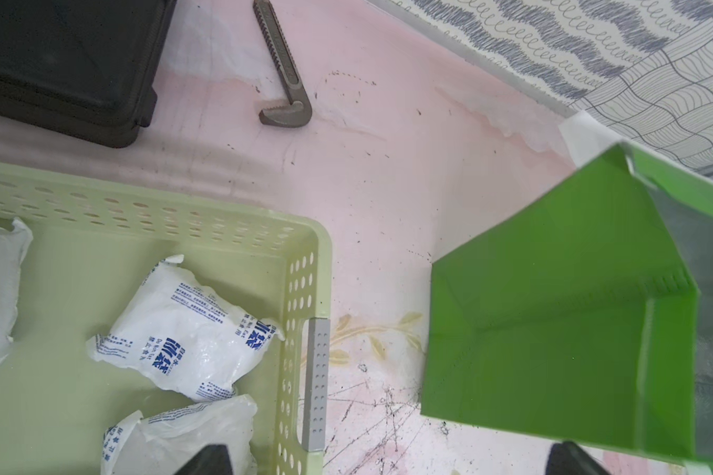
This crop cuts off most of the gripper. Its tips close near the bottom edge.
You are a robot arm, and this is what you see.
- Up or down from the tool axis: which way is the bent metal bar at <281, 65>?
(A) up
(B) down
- (A)
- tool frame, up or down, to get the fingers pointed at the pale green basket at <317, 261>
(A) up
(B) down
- (B)
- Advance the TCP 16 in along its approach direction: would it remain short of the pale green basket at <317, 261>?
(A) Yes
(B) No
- (B)
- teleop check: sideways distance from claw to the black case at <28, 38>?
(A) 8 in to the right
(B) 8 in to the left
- (B)
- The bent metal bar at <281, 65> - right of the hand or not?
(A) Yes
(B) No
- (B)
